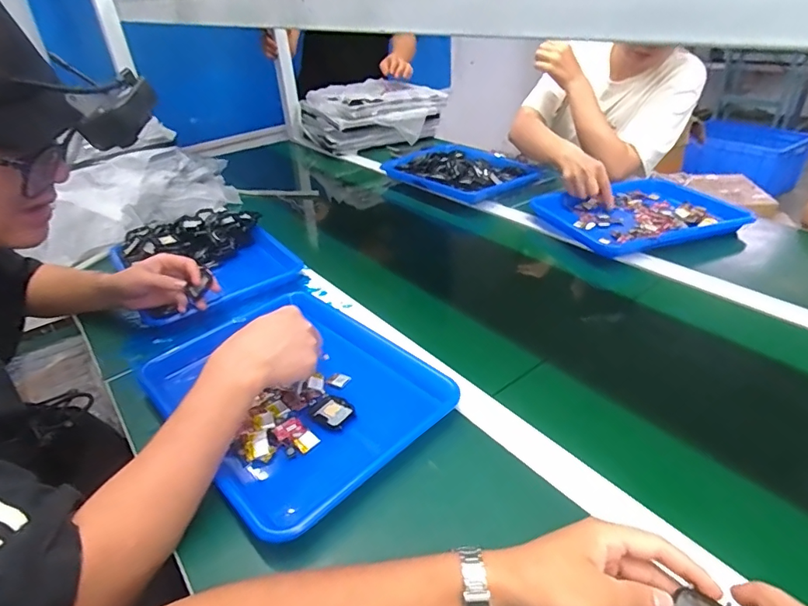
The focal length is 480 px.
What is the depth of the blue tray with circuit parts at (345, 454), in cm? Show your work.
Edge pixels: (252, 535), (453, 380)
Physical size: about 29.3 cm
Apparent size = sqrt((453 - 252)^2 + (535 - 380)^2) = 254 px
Distance = focal length * physical size / apparent size = 480 * 29.3 / 254 = 55.4 cm
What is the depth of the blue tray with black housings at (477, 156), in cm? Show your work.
Edge pixels: (381, 166), (541, 173)
Physical size: about 36.5 cm
Apparent size = sqrt((541 - 381)^2 + (173 - 166)^2) = 160 px
Distance = focal length * physical size / apparent size = 480 * 36.5 / 160 = 109.5 cm
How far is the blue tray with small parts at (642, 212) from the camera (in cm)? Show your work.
Edge pixels: (529, 202), (755, 219)
Physical size: about 41.8 cm
Apparent size = sqrt((755 - 529)^2 + (219 - 202)^2) = 227 px
Distance = focal length * physical size / apparent size = 480 * 41.8 / 227 = 88.4 cm
